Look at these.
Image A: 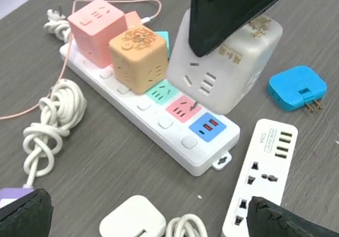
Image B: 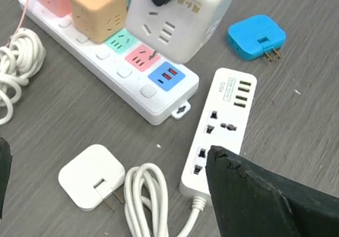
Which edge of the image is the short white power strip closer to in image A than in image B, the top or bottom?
Bottom
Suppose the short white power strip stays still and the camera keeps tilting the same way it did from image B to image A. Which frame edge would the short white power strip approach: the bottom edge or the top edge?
The bottom edge
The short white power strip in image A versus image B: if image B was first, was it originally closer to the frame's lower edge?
No
